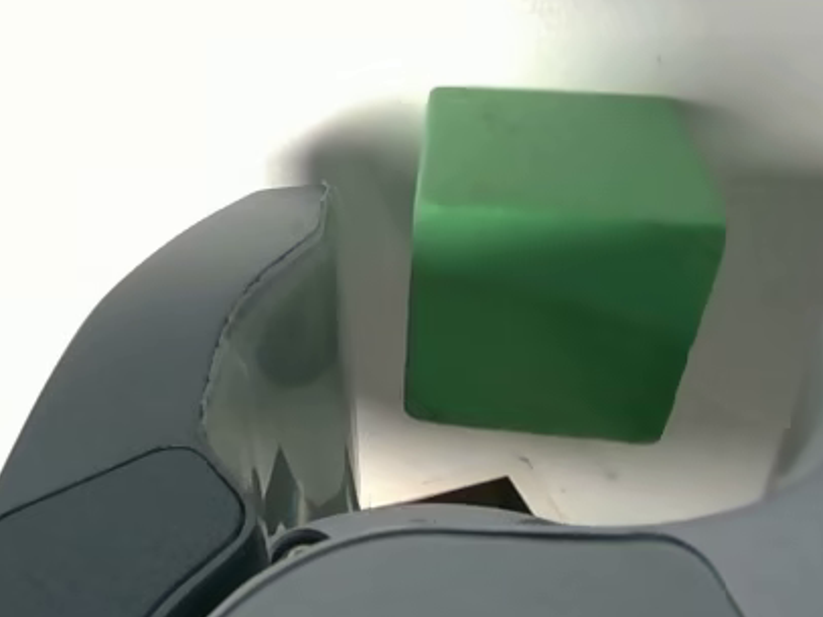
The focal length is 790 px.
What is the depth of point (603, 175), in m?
0.11
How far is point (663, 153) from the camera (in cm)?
11.3
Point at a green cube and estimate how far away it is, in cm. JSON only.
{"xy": [568, 214], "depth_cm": 10.0}
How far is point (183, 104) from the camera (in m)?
0.15
